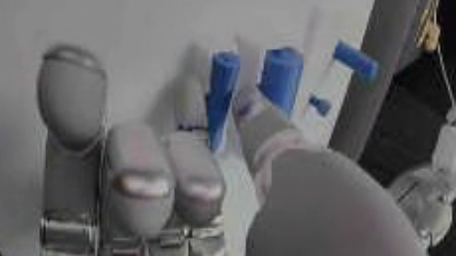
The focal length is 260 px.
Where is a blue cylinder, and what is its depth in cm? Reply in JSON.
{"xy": [280, 74], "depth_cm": 14.6}
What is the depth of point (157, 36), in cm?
11.3
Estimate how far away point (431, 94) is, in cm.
232.4
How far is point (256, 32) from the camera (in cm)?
15.8
